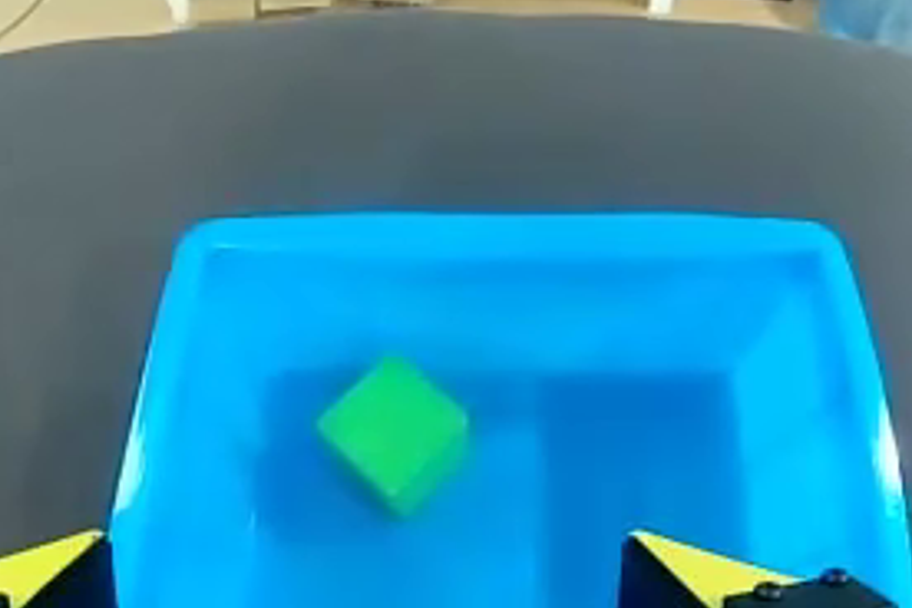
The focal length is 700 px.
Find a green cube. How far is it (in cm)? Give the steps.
Location: (394, 424)
Endpoints: (358, 472), (440, 390)
Apparent size = sqrt((440 - 358)**2 + (472 - 390)**2) = 116 px
Real size ~ 3.1 cm
Distance = focal length * real size / apparent size = 700 * 3.1 / 116 = 18.7 cm
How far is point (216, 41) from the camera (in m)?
0.320
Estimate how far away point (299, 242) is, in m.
0.165
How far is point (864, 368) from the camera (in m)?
0.136
